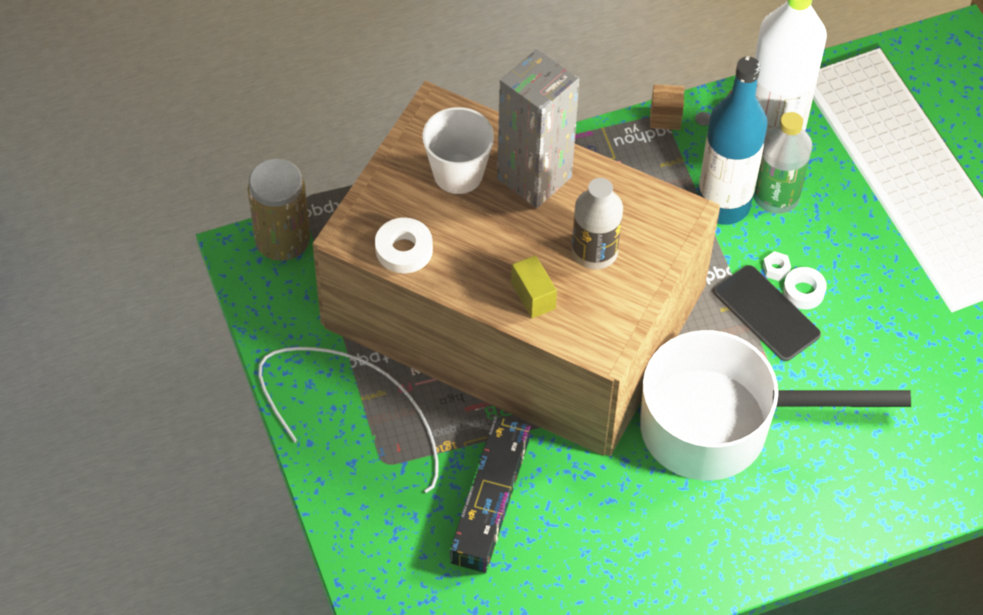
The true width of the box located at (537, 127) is 0.10 m.
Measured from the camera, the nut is 2.91 m away.
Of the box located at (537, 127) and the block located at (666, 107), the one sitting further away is the block.
